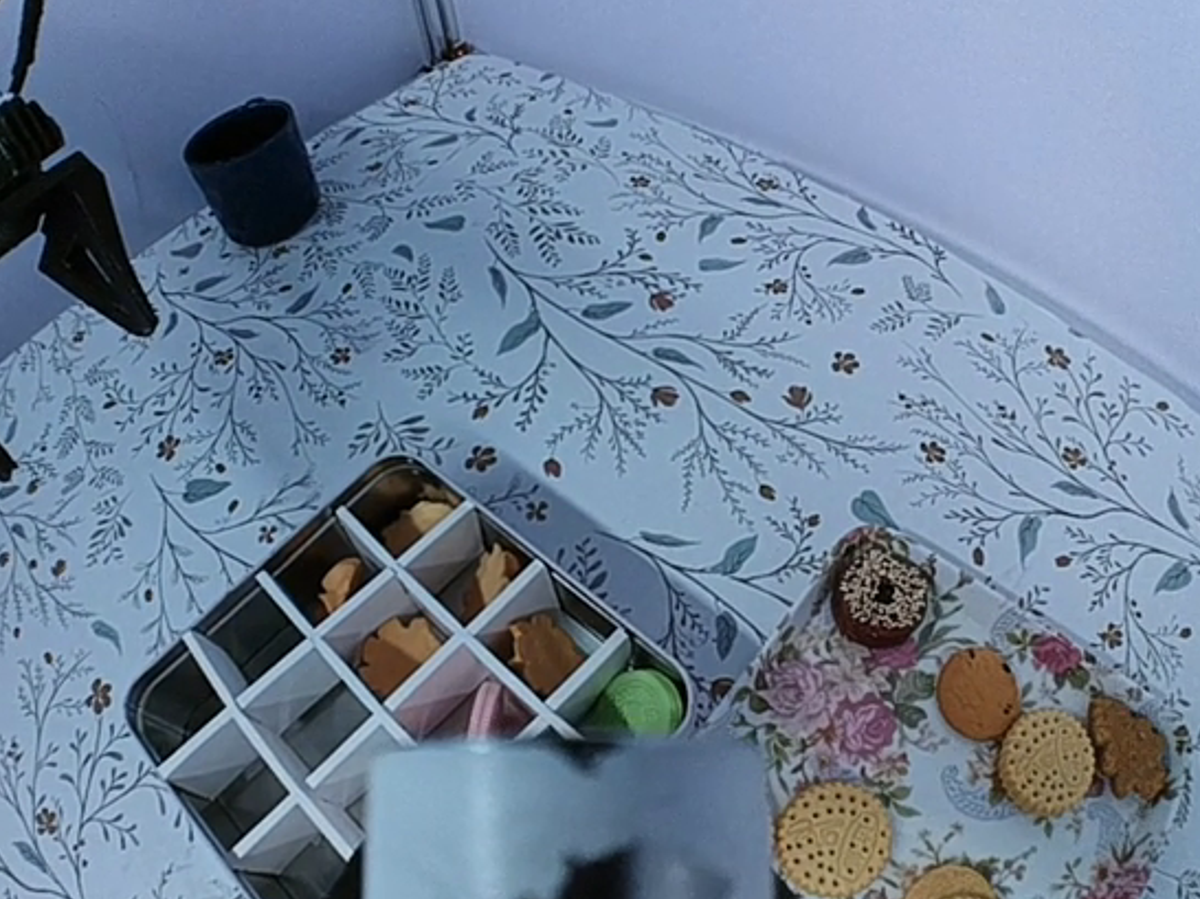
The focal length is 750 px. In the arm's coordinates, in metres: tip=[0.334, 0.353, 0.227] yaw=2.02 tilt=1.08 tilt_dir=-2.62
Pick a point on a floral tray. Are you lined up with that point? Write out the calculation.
Floral tray: pixel (831, 706)
Going straight down, the gripper lands at: (553, 831)
Offset right in the picture ≈ 0.096 m
Offset up in the picture ≈ 0.072 m
Picture right, in the arm's axes = (cos(yaw), sin(yaw)) = (cos(2.02), sin(2.02)) = (-0.434, 0.901)
Picture up, in the arm's axes = (-sin(yaw), cos(yaw)) = (-0.901, -0.434)
Move = offset right * picture right + offset up * picture up = 0.096 * (-0.434, 0.901) + 0.072 * (-0.901, -0.434) = (-0.107, 0.055) m
New position = tip + move = (0.334, 0.353) + (-0.107, 0.055) = (0.227, 0.408) m
Length of the move = sqrt((-0.107)^2 + 0.055^2) = 0.120 m
Lined up (within 0.02 m)? 0.120 >= 0.02, so no
